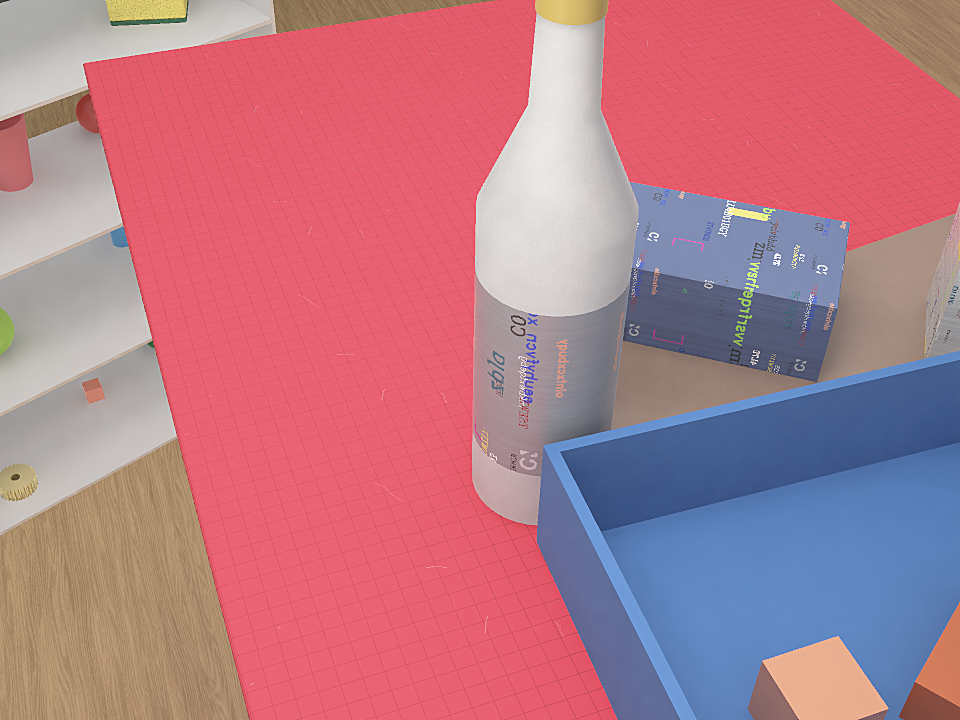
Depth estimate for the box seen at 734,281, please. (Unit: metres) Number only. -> 0.717
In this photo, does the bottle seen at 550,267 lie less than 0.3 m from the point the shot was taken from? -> No.
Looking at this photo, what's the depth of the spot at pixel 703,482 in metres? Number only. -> 0.646
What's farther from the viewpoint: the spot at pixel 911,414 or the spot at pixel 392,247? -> spot at pixel 392,247
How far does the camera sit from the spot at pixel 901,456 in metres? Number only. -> 0.691
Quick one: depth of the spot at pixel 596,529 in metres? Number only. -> 0.554
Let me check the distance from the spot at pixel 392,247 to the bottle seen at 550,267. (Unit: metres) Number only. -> 0.325
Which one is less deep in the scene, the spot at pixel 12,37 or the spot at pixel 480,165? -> spot at pixel 480,165
